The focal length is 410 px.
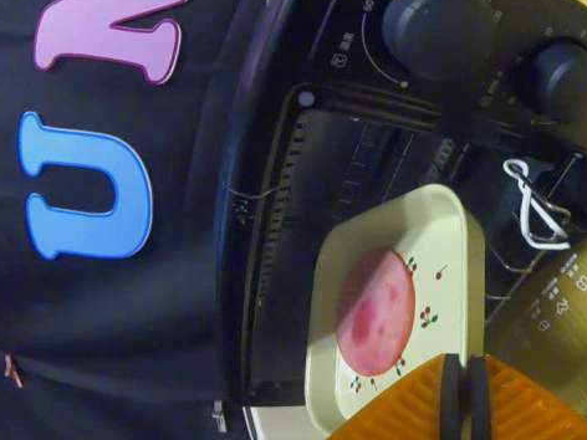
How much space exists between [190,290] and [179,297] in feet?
0.13

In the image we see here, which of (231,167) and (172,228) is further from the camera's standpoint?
(172,228)

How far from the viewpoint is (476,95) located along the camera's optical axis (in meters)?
0.13

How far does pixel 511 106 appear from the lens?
13.6 cm

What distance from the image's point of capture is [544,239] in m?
0.17

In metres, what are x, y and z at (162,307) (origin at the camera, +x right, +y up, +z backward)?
(-0.331, -0.231, -0.927)

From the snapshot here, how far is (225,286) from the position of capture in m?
0.19

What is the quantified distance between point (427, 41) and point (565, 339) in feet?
0.71

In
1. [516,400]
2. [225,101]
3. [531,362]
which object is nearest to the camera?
[516,400]

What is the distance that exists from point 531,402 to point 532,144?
4.87 inches

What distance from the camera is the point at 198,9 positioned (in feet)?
1.96

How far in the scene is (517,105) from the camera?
136 mm

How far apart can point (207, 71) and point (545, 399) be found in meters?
0.71

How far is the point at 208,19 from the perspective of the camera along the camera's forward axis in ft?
2.00

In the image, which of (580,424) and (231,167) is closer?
(580,424)

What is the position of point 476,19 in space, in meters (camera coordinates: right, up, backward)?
(0.051, 0.072, -0.102)

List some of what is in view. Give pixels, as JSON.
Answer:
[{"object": "cream rectangular plate", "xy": [420, 244]}]

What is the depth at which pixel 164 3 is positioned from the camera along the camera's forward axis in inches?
23.00
